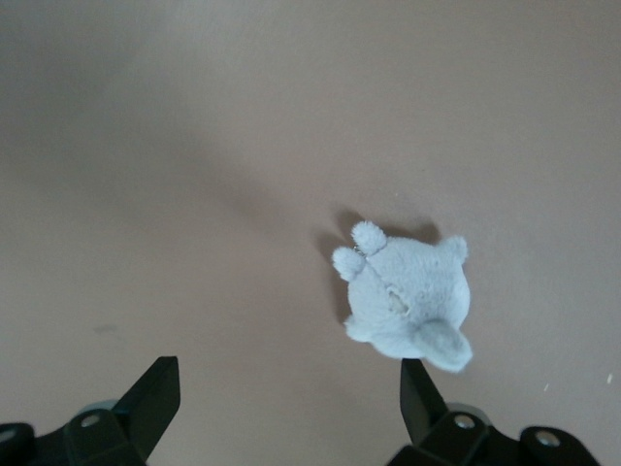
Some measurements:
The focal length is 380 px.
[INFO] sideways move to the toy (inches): 3.0 right
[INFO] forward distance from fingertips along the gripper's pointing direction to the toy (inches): 3.8
